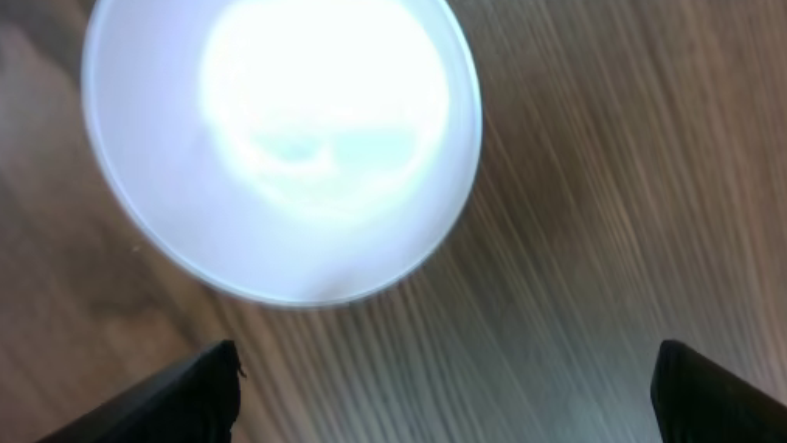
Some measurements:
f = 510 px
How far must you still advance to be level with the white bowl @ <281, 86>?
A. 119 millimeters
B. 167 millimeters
A
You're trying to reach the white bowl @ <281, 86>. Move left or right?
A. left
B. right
A
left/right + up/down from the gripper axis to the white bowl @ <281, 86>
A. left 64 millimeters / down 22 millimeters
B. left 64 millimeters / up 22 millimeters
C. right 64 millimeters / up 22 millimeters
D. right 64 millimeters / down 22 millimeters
B
